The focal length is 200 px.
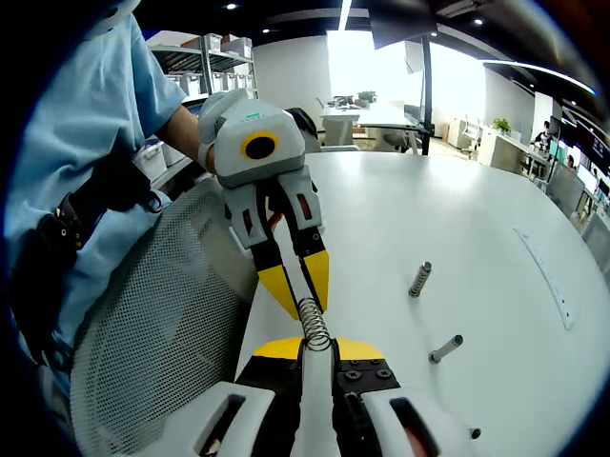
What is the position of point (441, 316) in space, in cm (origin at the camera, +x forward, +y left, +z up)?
(21.5, -16.9, -9.7)

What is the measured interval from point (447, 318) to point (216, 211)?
0.368 m

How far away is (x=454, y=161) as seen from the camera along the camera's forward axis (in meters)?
0.623

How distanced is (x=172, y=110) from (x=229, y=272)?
26.8cm

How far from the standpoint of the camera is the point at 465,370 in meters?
0.153

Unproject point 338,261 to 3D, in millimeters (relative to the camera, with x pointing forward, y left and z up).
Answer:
(306, -39, -28)

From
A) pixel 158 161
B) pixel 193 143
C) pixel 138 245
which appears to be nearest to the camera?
pixel 138 245

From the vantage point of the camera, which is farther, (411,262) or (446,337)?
(411,262)

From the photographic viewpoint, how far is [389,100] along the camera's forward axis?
3.039 metres

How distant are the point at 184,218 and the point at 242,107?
0.186 m

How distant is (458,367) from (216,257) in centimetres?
36.6

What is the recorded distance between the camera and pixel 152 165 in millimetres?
955

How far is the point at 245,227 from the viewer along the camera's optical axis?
161 millimetres

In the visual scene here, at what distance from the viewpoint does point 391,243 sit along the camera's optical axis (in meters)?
0.324

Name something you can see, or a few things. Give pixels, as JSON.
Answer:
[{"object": "mesh chair", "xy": [163, 325]}]

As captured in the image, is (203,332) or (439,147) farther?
(439,147)

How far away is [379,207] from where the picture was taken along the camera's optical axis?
406mm

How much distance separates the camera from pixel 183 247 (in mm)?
236
